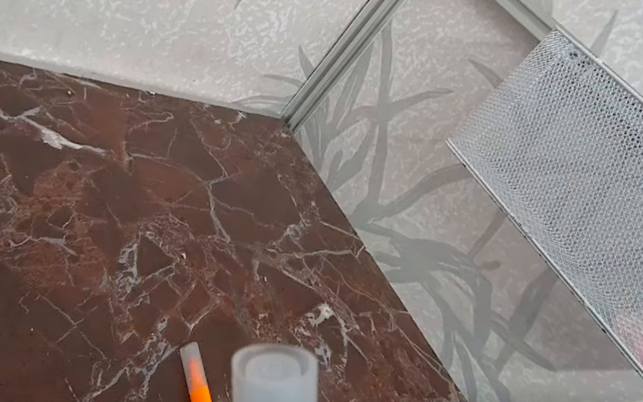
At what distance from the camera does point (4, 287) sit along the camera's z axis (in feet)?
1.146

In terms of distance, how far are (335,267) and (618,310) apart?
322mm

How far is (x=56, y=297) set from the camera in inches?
14.64

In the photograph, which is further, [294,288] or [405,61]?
[405,61]

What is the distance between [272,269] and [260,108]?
1.234ft

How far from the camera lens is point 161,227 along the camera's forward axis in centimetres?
49.6

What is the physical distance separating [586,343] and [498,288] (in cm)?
11.8

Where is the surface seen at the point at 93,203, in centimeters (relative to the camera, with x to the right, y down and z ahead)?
(-21.4, 0.2, 45.2)

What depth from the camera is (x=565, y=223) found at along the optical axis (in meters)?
0.657

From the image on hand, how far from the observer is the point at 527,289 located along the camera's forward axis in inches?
28.31

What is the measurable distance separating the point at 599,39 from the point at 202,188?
534 millimetres

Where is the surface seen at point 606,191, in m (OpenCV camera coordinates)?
(0.336, -0.013, 0.633)

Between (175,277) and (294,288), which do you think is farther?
(294,288)

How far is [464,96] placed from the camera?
0.761 meters

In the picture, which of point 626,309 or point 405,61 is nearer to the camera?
point 626,309

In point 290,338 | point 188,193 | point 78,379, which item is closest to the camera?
point 78,379

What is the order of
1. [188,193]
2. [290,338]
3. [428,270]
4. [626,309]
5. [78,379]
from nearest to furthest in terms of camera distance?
[78,379] < [290,338] < [188,193] < [626,309] < [428,270]

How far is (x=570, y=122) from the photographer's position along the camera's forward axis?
651 mm

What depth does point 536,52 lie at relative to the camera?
0.621 meters

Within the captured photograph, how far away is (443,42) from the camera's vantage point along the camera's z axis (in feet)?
2.551

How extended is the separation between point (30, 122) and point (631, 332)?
658 mm

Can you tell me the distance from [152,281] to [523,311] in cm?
51.0

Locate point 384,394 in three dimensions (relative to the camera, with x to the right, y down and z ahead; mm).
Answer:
(65, 197, 575)
